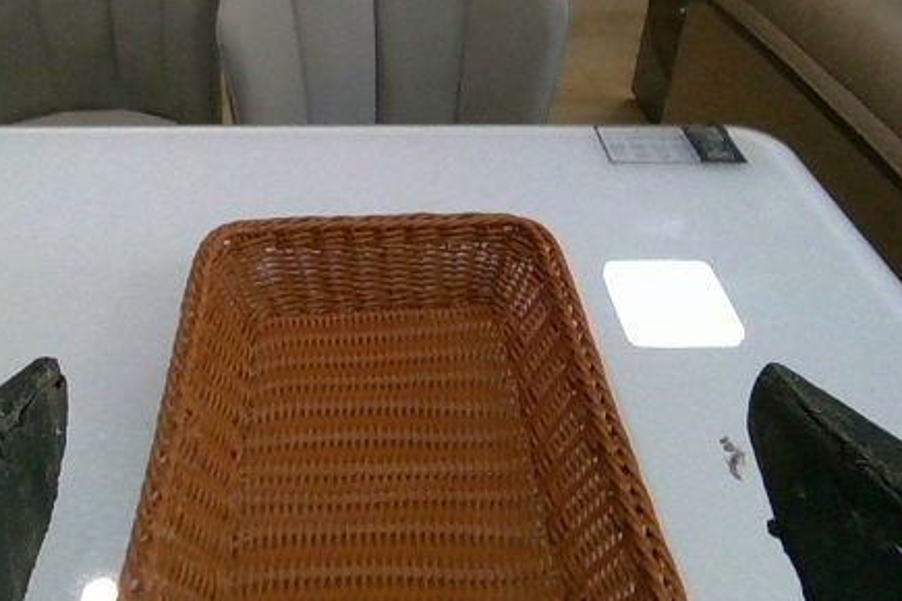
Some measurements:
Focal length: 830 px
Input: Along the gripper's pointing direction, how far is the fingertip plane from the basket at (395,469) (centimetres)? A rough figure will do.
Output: 26 centimetres.
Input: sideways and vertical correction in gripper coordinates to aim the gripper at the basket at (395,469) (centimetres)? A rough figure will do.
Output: Right: 2 centimetres, then down: 30 centimetres.
